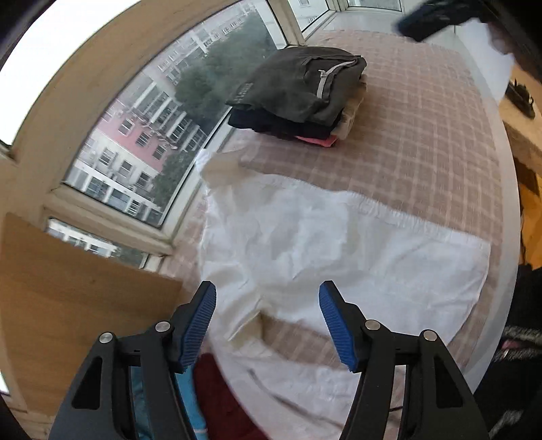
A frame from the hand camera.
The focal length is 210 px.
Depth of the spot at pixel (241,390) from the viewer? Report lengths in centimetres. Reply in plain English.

The estimated depth of the spot at pixel (241,390) from the camera is 28.1 cm.

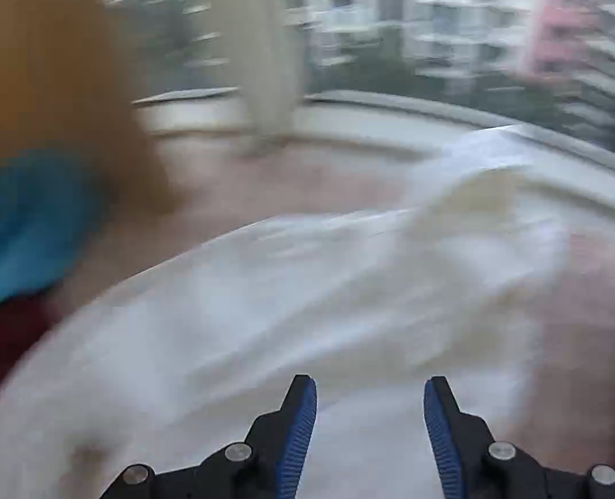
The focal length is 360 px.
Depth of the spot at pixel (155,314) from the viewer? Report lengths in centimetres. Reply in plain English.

The estimated depth of the spot at pixel (155,314) from the camera is 22.1 cm.

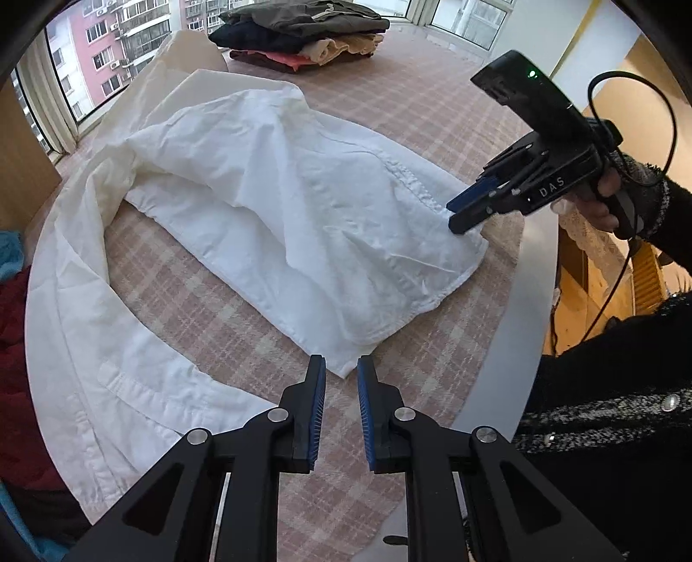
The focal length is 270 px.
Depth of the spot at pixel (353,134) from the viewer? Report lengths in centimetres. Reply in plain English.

The estimated depth of the spot at pixel (353,134) from the camera is 28.0 cm.

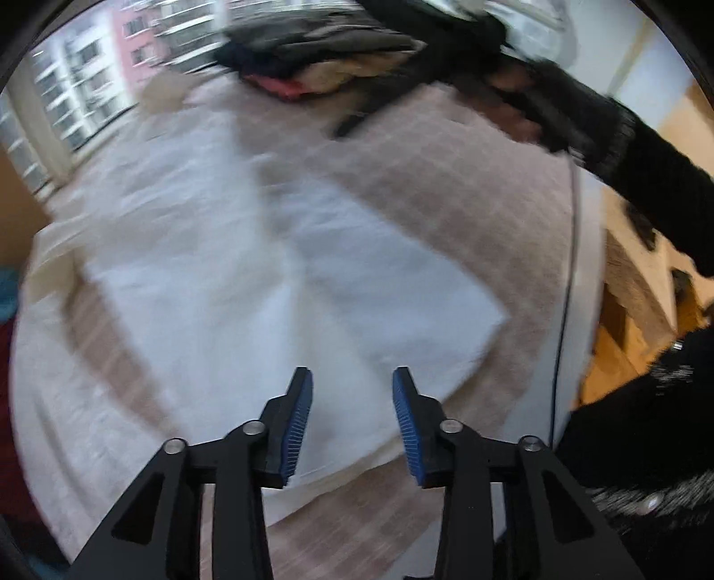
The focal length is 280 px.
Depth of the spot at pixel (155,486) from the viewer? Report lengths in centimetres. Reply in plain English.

The estimated depth of the spot at pixel (155,486) from the camera is 4.8 cm.

